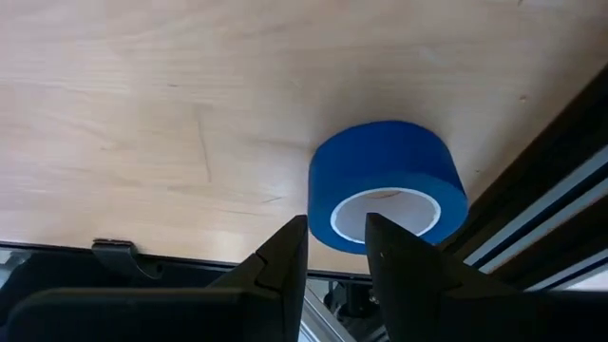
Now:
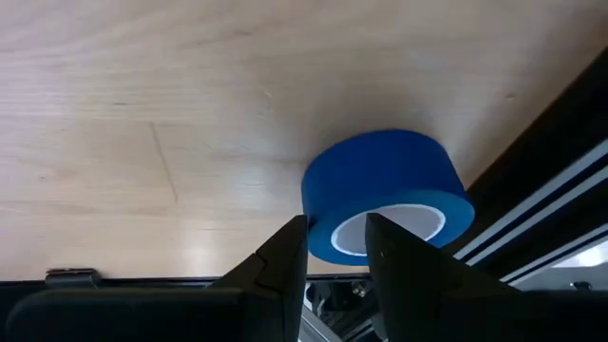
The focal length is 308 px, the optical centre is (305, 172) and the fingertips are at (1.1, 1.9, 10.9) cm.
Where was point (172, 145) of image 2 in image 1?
[211, 127]
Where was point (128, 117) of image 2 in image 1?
[181, 98]
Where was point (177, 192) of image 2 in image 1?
[211, 172]
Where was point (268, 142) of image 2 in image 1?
[289, 128]
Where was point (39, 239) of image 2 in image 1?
[91, 209]
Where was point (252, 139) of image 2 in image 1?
[276, 125]
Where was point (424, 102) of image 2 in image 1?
[432, 98]
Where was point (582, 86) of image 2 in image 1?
[597, 89]
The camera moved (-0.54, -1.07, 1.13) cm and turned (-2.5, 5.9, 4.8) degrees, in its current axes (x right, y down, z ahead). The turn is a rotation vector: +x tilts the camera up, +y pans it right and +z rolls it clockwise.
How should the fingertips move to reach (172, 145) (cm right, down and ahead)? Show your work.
In image 1: (211, 127)
Lens distortion: small
With the camera's turn undone = (211, 127) rotated by (2.5, -5.9, -4.8) degrees = (170, 121)
Disparity in y = 121 − 145 = -24 px
Pixels from centre = 121 − 172 = -51 px
Depth = (focal length × move down − pixels from centre × move ahead) / disparity = (308 × (-1.07) − (-51) × 1.13) / (-24) = (-329.56 − (-57.63)) / (-24) = -271.93 / (-24) = 11.3 cm
Right of the camera = (x − centre x) × depth / focal length = (172 − 305) × 11.3 / 308 = -4.9 cm
Down from the camera = (y − centre y) × depth / focal length = (145 − 172) × 11.3 / 308 = -1.0 cm
From the fingertips = (right, down, depth) − fingertips = (-4.9, -1.0, 11.3) − (1.1, 1.9, 10.9) = (-6.0, -2.9, 0.4) cm
Between the fingers? no
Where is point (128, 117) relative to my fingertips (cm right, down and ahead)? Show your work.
In image 1: (181, 98)
Lens distortion: small
With the camera's turn undone = (181, 98) rotated by (2.5, -5.9, -4.8) degrees = (134, 92)
Disparity in y = 92 − 117 = -25 px
Pixels from centre = 92 − 172 = -80 px
Depth = (focal length × move down − pixels from centre × move ahead) / disparity = (308 × (-1.07) − (-80) × 1.13) / (-25) = (-329.56 − (-90.4)) / (-25) = -239.16 / (-25) = 9.6 cm
Right of the camera = (x − centre x) × depth / focal length = (128 − 305) × 9.6 / 308 = -5.5 cm
Down from the camera = (y − centre y) × depth / focal length = (117 − 172) × 9.6 / 308 = -1.7 cm
From the fingertips = (right, down, depth) − fingertips = (-5.5, -1.7, 9.6) − (1.1, 1.9, 10.9) = (-6.6, -3.6, -1.3) cm
Between the fingers? no
